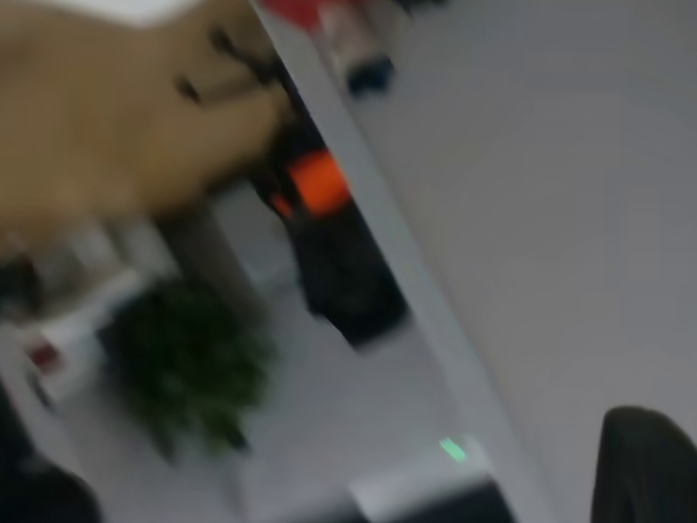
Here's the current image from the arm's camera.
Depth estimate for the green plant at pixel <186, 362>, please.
4.510 m

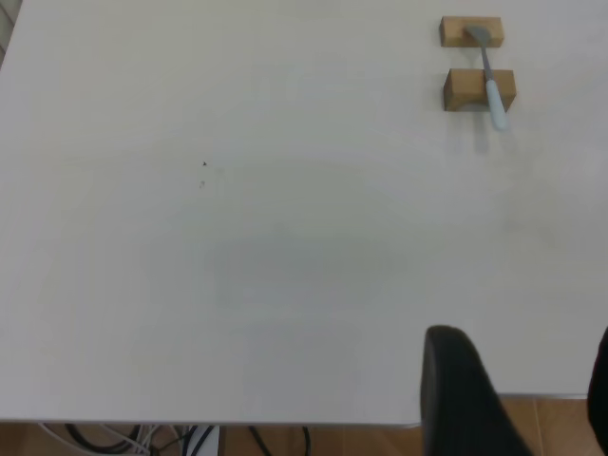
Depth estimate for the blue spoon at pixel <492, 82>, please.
0.540 m

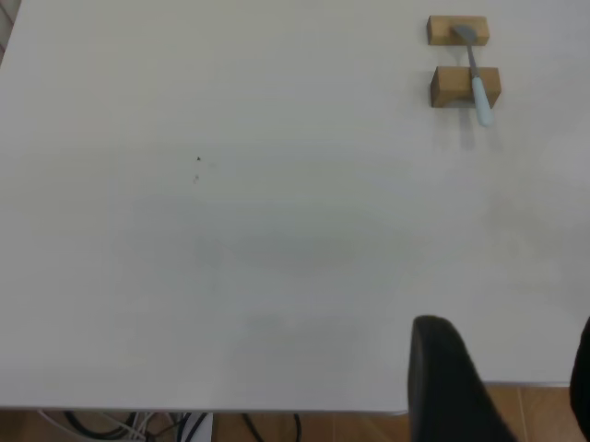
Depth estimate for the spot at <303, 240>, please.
0.507 m

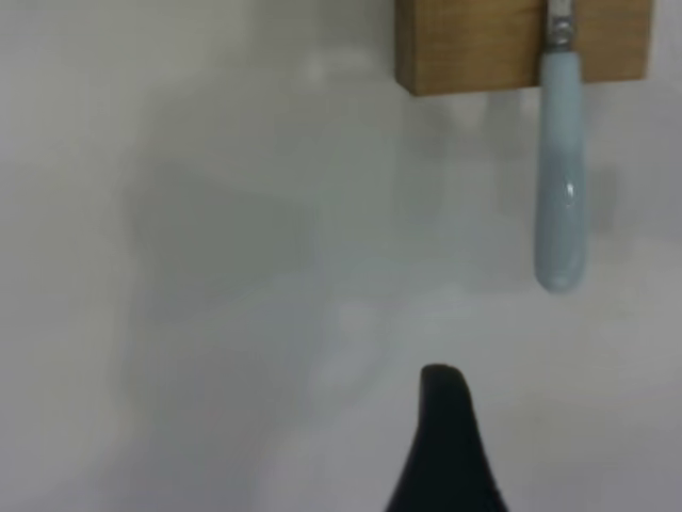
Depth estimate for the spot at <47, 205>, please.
0.204 m

